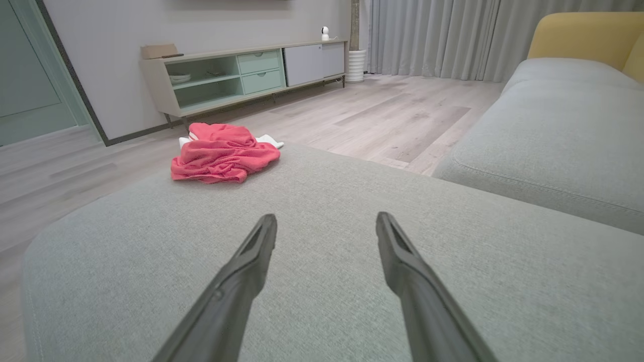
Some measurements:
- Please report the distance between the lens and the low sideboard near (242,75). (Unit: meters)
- approximately 1.950 m
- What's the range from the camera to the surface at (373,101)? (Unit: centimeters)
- approximately 230.9 cm
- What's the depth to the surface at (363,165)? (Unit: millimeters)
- approximately 441 mm
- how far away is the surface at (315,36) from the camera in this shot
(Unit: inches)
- approximately 108.7 in
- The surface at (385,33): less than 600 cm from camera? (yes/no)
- yes
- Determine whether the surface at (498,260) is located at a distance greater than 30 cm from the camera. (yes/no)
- no
